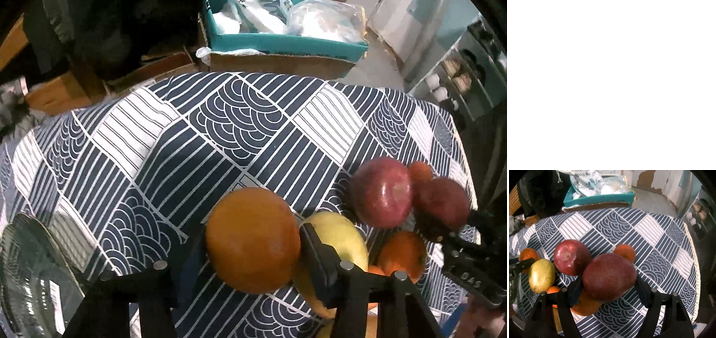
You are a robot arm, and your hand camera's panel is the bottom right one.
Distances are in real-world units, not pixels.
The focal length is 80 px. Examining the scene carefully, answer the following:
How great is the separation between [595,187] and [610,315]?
0.506 meters

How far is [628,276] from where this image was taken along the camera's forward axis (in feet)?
0.257

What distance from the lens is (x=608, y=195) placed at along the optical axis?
288 millimetres

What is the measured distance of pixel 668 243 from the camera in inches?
7.26

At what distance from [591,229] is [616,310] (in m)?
0.200

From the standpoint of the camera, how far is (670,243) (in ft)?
0.604

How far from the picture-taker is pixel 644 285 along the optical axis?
79 millimetres

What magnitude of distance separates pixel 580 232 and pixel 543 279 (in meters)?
0.144

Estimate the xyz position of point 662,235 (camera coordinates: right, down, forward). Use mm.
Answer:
(156, -53, 192)

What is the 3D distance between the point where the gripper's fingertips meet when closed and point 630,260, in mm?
45

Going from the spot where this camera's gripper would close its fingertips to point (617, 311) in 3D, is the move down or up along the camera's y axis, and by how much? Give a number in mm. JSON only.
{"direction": "down", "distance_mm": 84}

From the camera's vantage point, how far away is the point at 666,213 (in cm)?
79.1

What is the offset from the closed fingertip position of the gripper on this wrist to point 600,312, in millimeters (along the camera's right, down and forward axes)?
(-20, 86, 4)

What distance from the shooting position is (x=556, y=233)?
19.0 centimetres

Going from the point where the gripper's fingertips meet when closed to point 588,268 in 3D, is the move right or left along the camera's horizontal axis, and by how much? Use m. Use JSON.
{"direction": "left", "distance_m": 0.024}

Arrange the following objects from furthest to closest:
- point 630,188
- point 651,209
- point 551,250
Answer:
point 651,209 > point 630,188 > point 551,250

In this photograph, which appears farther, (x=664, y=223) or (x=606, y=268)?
(x=664, y=223)

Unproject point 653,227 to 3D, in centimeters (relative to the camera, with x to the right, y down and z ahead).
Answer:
(12.7, -7.6, 19.4)

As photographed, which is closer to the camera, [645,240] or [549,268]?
[549,268]

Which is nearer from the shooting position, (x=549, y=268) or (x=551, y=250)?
(x=549, y=268)

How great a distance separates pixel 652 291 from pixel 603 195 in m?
0.373

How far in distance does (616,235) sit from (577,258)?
0.373 ft

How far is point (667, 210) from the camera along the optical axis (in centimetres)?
82.4

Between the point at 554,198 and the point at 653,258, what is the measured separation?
67.4 centimetres

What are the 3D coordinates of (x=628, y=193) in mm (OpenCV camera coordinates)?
(91, -280, 290)

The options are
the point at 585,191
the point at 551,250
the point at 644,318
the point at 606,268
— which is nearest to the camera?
the point at 606,268

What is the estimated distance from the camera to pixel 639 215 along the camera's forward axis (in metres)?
0.197
